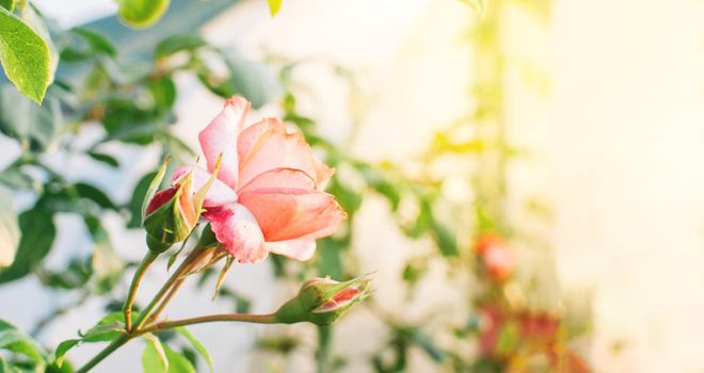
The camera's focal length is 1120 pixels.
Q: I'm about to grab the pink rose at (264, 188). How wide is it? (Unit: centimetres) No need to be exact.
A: 7
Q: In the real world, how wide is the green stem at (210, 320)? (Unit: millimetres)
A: 3
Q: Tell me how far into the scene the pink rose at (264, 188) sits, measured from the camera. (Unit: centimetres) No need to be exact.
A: 44
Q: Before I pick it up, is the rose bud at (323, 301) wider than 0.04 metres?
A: no
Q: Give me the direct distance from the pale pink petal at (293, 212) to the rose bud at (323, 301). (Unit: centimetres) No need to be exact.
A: 4
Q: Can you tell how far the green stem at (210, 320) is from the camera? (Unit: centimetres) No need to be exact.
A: 48
